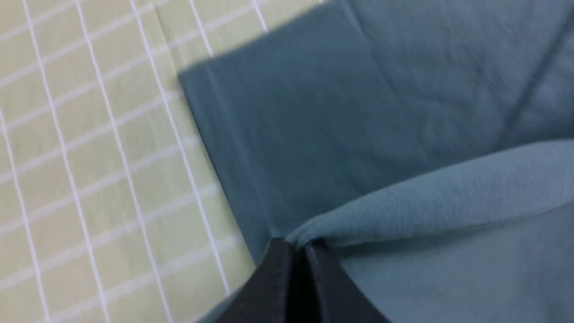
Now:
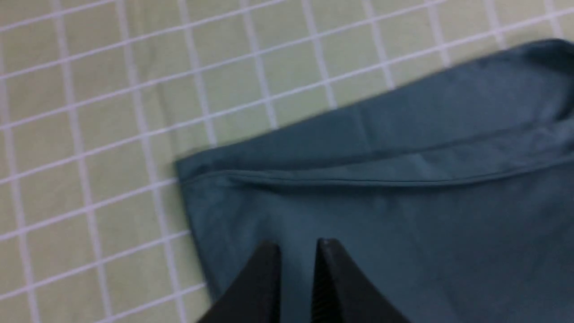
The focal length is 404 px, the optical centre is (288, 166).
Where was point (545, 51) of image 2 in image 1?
out of view
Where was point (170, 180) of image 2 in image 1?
[176, 91]
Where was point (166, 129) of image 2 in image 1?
[167, 44]
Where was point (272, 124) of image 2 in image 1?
[263, 26]
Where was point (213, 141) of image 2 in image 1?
[209, 50]
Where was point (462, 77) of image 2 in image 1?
out of view
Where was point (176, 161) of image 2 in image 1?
[180, 75]
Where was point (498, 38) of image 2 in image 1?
out of view
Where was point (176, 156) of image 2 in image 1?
[179, 70]
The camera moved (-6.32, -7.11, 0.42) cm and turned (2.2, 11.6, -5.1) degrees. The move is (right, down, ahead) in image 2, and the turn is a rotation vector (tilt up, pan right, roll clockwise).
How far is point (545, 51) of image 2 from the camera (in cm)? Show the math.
Same point in image 1: out of view, so can't triangulate
Estimated depth ≈ 32.8 cm
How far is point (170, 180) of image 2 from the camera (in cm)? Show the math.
Same point in image 1: (176, 91)
Lens distortion: small
Corrected for the turn = (176, 91) rotated by (-2.2, -11.6, 5.1) degrees = (90, 87)
Disparity in y = 87 - 180 = -93 px
Pixels from centre = 87 - 166 = -79 px
Depth = (focal length · move down - pixels from centre · move ahead) / disparity = (404 · (-7.11) - (-79) · 0.42) / (-93) = (-2872.44 - (-33.18)) / (-93) = -2839.26 / (-93) = 30.5 cm
